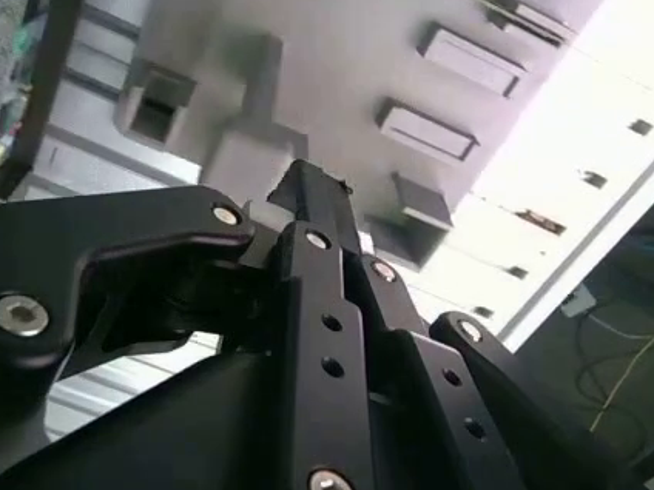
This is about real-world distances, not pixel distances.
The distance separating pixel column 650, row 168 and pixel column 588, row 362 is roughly 1.31 m.
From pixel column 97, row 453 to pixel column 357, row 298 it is 0.07 m.
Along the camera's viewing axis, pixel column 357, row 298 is 0.13 m out.
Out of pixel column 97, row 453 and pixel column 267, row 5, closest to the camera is pixel column 97, row 453.
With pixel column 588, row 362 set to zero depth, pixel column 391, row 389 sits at -1.48 m.
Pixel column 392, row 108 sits 0.34 m from the camera.
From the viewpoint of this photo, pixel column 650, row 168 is 0.39 m away.
